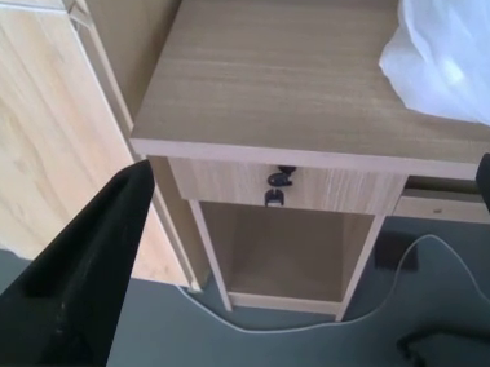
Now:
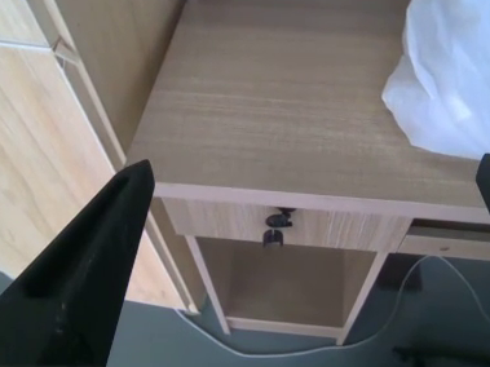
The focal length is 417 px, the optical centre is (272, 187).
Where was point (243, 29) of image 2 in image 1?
[245, 3]
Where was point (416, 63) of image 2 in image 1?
[412, 29]
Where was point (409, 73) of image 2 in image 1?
[404, 39]
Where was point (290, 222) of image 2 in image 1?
[290, 181]
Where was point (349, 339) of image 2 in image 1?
[348, 314]
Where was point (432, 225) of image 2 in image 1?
[426, 186]
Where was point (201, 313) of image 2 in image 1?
[203, 291]
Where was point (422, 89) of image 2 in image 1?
[416, 53]
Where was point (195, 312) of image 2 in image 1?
[198, 289]
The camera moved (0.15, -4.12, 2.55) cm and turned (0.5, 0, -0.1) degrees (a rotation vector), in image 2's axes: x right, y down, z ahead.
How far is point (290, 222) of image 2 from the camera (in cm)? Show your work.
In image 1: (290, 181)
Lens distortion: small
Corrected for the turn = (290, 181) rotated by (-0.5, 0, 0.1) degrees = (290, 185)
Parallax in y = 185 - 222 = -37 px
Pixels from centre = 185 - 187 = -2 px
Depth = (focal length · move down - pixels from centre · move ahead) / parallax = (417 · (-4.12) - (-2) · 2.55) / (-37) = (-1718.04 - (-5.1)) / (-37) = -1712.94 / (-37) = 46.3 cm
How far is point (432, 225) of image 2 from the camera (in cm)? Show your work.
In image 1: (426, 186)
Lens distortion: small
Corrected for the turn = (426, 186) rotated by (-0.5, 0, 0.1) degrees = (426, 190)
Parallax in y = 190 - 225 = -35 px
Pixels from centre = 190 - 187 = 3 px
Depth = (focal length · move down - pixels from centre · move ahead) / parallax = (417 · (-4.12) - 3 · 2.55) / (-35) = (-1718.04 - 7.65) / (-35) = -1725.69 / (-35) = 49.3 cm
